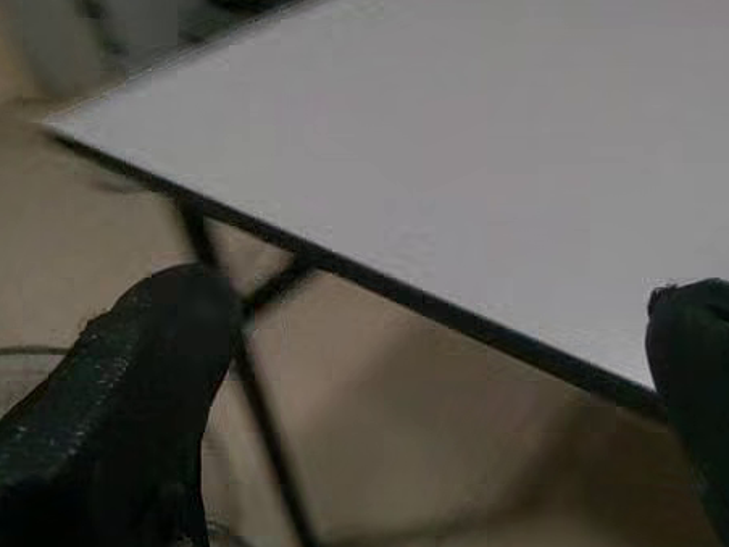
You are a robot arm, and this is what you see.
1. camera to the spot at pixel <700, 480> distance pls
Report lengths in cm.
The camera is 8.3 cm from the spot at pixel <700, 480>.
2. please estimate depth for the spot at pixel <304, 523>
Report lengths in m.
0.848 m, roughly.
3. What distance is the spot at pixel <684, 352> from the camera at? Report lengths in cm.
Estimated at 8.8 cm.
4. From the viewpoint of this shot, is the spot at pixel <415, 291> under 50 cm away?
yes
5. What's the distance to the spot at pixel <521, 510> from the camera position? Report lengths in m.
Close to 0.901 m.
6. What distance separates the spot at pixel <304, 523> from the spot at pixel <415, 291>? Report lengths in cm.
~62.9 cm
